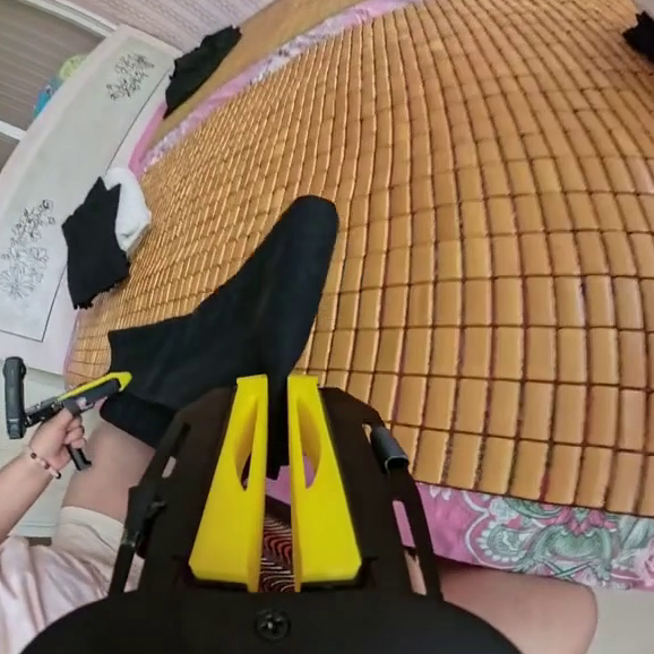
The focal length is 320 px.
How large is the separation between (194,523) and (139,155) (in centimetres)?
172.0

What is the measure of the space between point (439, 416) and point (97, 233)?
0.960 meters

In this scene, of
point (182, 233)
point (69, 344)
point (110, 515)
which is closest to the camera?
point (110, 515)

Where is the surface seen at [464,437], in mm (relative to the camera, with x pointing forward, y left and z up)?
(240, -116, -86)

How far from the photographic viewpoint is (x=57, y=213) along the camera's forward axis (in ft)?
3.359

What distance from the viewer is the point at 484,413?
239mm

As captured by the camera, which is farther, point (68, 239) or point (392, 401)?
point (68, 239)

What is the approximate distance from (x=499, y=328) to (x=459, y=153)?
0.706ft

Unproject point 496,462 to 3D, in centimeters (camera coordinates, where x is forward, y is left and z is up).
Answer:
(22.0, -13.8, -10.0)

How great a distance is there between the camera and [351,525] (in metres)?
0.062

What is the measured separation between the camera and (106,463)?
477 mm

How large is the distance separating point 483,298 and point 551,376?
89mm

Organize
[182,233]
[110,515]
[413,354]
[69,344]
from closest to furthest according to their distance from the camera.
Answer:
1. [413,354]
2. [110,515]
3. [182,233]
4. [69,344]

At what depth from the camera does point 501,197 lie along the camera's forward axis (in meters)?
0.291

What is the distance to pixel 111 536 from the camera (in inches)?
13.82

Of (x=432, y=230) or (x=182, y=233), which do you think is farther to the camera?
(x=182, y=233)

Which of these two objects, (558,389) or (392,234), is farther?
(392,234)

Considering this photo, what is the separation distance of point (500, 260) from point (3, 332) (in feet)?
5.113

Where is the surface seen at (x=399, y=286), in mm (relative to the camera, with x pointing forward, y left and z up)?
(321, -74, 41)

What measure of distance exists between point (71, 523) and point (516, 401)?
64.6 centimetres

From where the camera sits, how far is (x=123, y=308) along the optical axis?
0.738m

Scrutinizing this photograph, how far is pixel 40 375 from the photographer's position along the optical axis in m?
1.019

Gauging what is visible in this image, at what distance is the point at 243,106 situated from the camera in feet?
2.434
